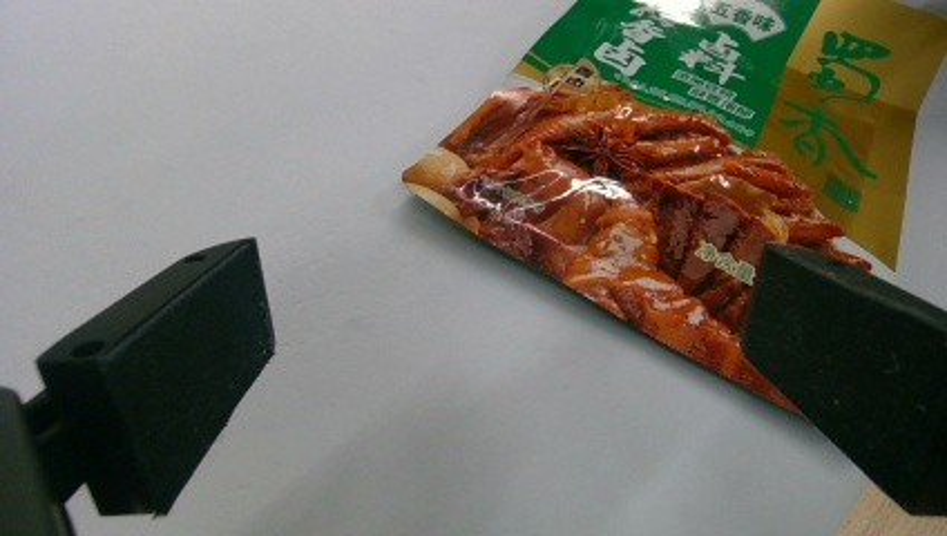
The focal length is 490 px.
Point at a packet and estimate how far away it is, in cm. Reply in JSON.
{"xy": [691, 132], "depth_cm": 18.7}
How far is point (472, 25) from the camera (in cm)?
25.6
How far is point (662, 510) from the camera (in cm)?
12.2
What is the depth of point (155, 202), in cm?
17.4
